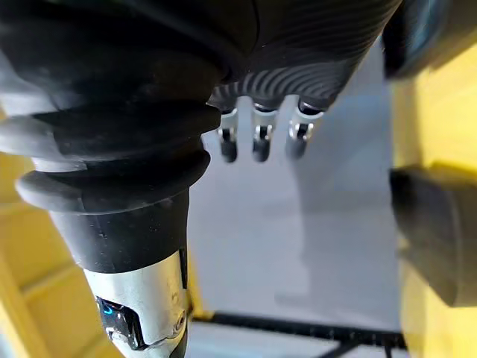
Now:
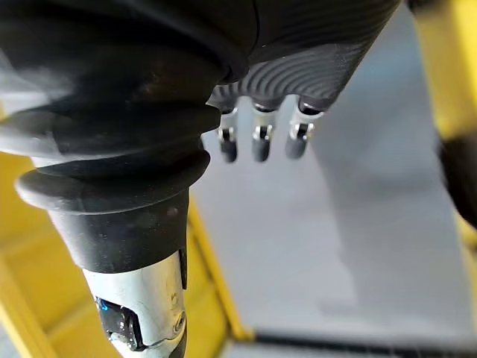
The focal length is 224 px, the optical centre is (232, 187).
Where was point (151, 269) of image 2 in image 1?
on the gripper
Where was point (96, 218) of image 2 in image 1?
on the gripper
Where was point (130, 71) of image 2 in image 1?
on the gripper
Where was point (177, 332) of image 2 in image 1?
on the gripper
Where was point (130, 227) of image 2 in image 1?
on the gripper
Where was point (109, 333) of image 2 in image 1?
on the gripper
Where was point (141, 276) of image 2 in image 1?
on the gripper
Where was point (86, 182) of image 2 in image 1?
on the gripper
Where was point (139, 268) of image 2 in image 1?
on the gripper
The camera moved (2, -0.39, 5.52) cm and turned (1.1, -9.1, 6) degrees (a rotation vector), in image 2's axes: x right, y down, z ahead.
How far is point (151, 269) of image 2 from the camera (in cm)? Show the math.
Match in image 1: it moves with the camera, so can't triangulate
Depth by eye ≈ 7.6 cm
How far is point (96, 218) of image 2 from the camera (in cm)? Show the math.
Match in image 1: it moves with the camera, so can't triangulate
Depth by eye ≈ 6.2 cm
